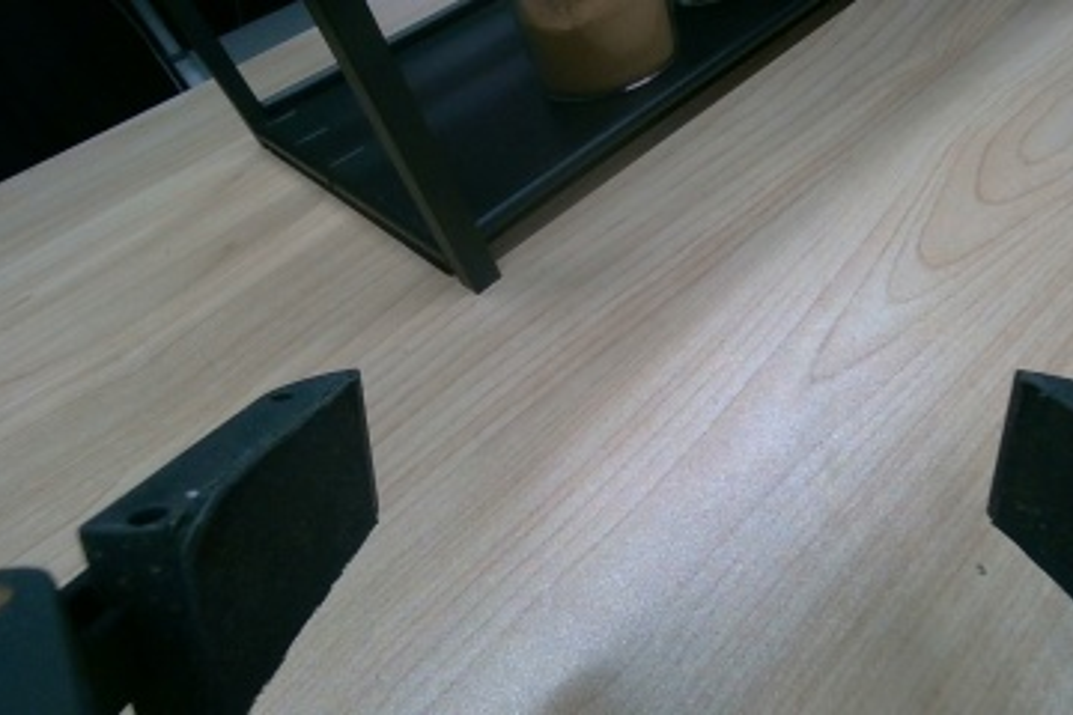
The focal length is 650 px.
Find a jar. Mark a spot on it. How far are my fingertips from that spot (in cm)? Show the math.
Where the fingertips would meet: pixel (671, 395), depth ≈ 11.2 cm
Jar: pixel (597, 40), depth ≈ 21.8 cm
Forward = object depth - fingertip depth = 21.8 - 11.2 = 10.6 cm
Right of the fingertips ≈ -1.5 cm
Down from the fingertips ≈ -11.4 cm
Total distance = √(forward² + right² + down²) = √(10.6² + (-1.5)² + (-11.4)²) = 15.6 cm
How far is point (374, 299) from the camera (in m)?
0.195
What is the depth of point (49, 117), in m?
1.510
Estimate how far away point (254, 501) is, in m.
0.066
